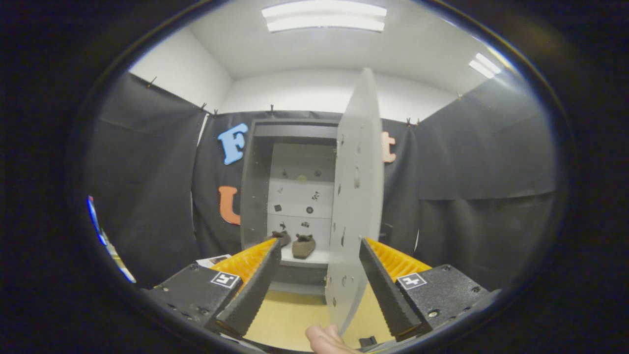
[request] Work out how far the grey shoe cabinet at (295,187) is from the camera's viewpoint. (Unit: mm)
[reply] Somewhere near 870 mm.
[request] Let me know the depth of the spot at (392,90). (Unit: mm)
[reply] It's 1362 mm away.
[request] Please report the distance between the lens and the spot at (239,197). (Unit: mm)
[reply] I'd estimate 1053 mm.
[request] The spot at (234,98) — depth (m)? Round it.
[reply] Close to 1.48 m.
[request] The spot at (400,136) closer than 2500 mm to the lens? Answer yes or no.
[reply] yes
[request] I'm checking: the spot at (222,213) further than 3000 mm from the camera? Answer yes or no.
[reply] no
